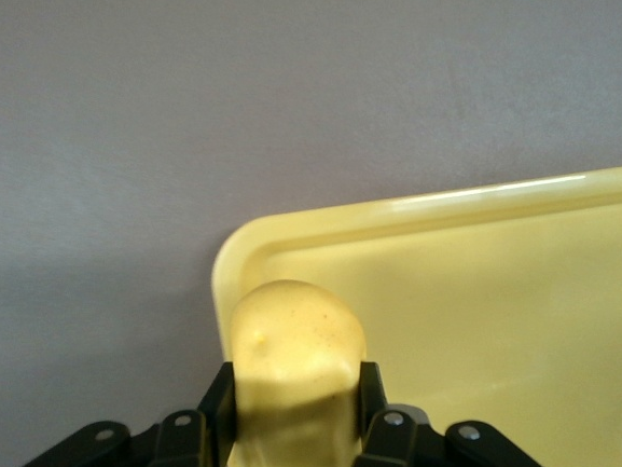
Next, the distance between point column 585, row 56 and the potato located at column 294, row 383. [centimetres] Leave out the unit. 27
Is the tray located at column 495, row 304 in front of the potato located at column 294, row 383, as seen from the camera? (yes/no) no
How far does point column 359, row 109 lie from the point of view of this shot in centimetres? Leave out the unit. 26
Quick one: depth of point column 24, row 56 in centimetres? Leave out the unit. 25
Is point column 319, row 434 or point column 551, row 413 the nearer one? point column 319, row 434
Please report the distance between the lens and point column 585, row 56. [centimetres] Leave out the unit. 26
